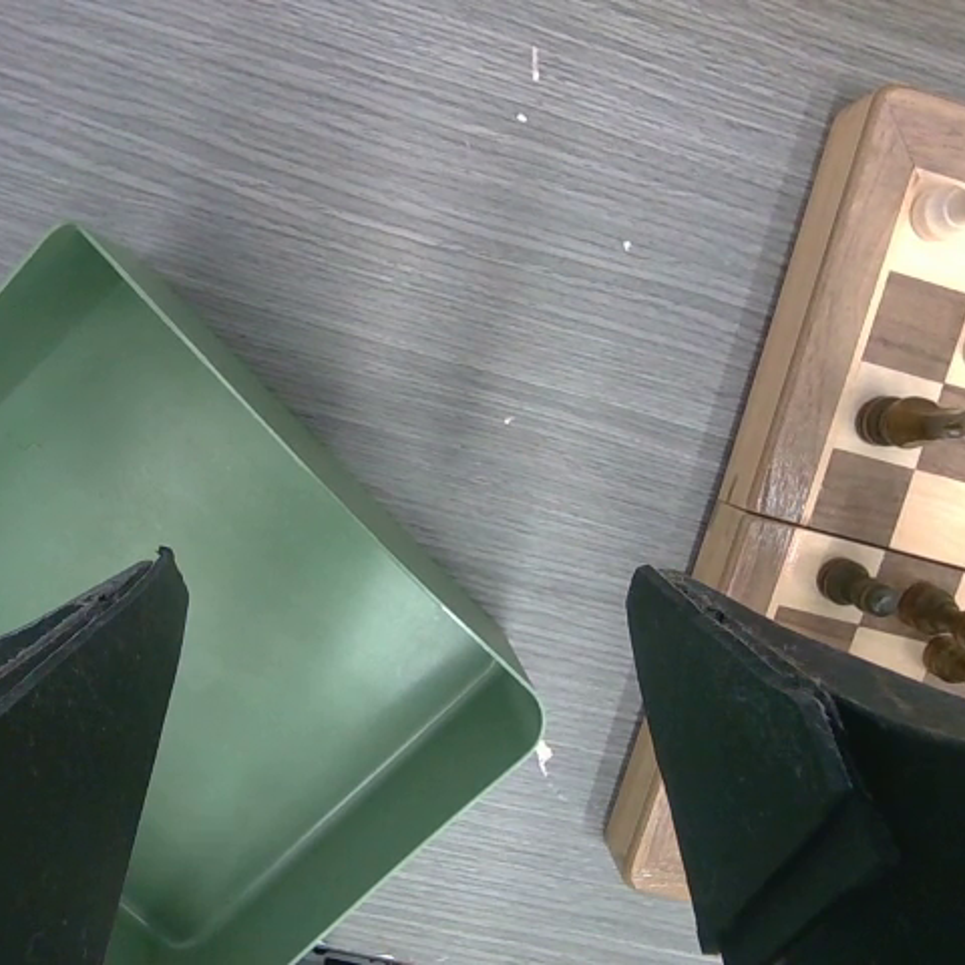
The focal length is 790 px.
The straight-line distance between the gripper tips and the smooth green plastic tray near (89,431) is 0.170 metres.
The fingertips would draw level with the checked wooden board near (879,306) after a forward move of 0.126 metres.
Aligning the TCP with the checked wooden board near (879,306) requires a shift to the right.
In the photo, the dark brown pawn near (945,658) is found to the right of the gripper.
